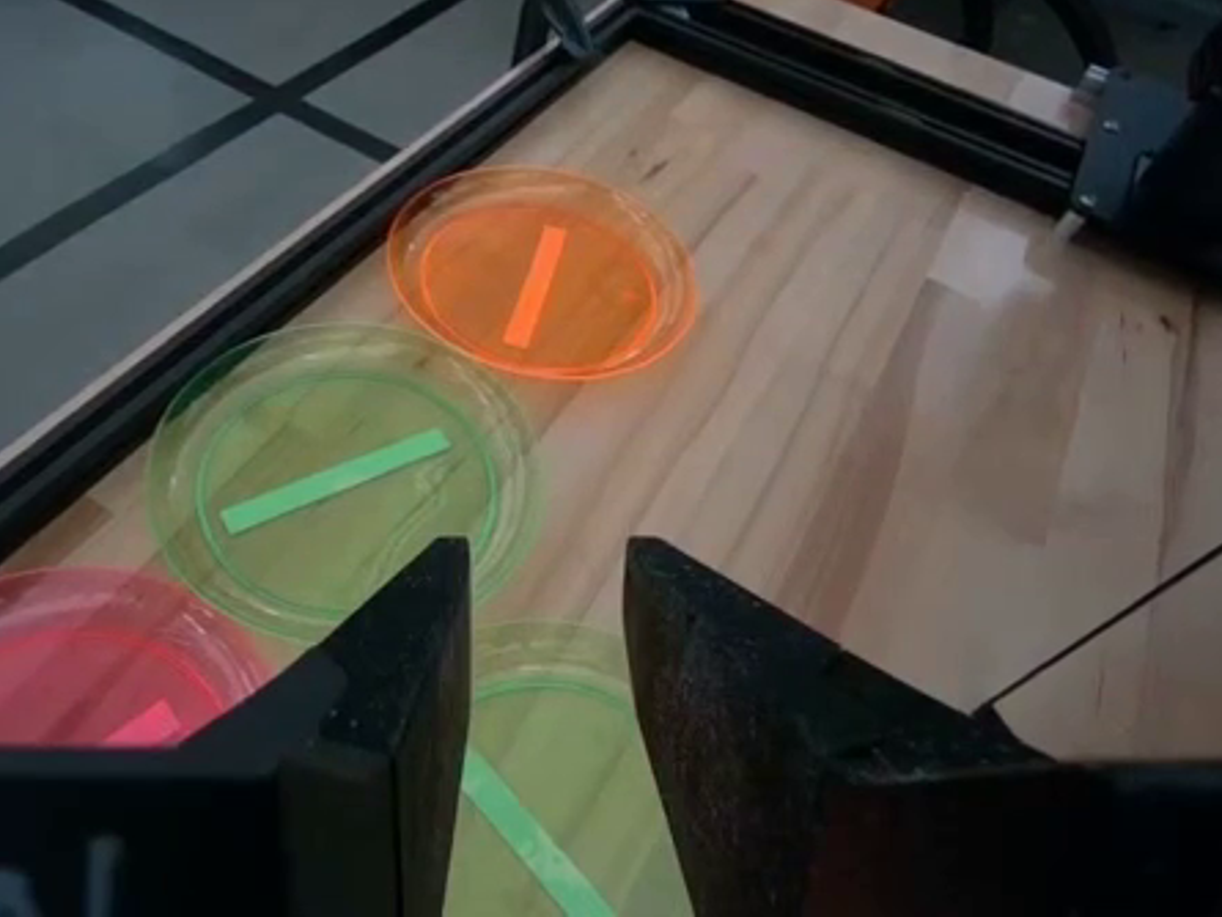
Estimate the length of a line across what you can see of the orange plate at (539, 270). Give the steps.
True span ≈ 16.2 cm
Edges: (388, 247), (697, 299)
Span in the image = √((697 − 388)² + (299 − 247)²) = 313 px
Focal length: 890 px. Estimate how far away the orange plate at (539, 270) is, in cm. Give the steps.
Depth = focal length × true span / span in the image = 890 × 16.2 / 313 = 46.1 cm
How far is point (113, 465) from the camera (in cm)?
36.0
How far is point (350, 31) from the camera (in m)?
2.221
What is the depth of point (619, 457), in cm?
39.3
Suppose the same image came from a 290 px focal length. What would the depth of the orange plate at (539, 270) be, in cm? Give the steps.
Depth = focal length × true span / span in the image = 290 × 16.2 / 313 = 15.0 cm
